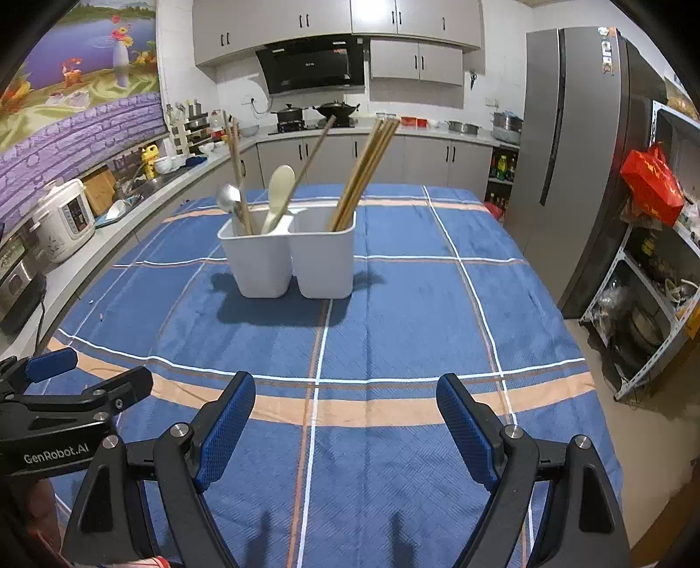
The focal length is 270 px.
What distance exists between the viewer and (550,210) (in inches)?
46.82

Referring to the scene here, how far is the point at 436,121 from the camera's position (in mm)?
2044

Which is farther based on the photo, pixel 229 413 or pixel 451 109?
pixel 451 109

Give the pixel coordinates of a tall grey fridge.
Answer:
(569,153)

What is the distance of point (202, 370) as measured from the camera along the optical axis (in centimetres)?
25.2

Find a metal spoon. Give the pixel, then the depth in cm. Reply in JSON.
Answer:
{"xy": [229, 199], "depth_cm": 30.4}

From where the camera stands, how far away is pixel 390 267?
367mm

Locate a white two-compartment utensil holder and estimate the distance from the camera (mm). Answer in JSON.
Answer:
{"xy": [287, 258], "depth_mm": 289}

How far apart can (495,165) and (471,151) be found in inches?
12.21

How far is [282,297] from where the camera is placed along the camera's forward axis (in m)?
0.332

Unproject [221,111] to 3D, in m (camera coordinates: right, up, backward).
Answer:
(-1.237, 1.905, -1.958)

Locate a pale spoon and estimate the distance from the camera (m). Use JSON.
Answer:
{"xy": [280, 184], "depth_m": 0.293}

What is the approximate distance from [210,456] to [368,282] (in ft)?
0.980

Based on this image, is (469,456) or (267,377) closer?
(469,456)

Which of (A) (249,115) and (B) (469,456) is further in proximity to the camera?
(A) (249,115)

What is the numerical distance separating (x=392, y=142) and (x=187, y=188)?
60.45 inches

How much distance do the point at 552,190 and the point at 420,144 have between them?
109.5 centimetres

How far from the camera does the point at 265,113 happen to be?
81.66 inches

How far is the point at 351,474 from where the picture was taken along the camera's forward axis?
179 mm

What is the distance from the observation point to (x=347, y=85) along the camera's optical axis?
72.34 inches

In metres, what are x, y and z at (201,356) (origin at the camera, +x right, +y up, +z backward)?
(-0.161, -0.061, -0.266)
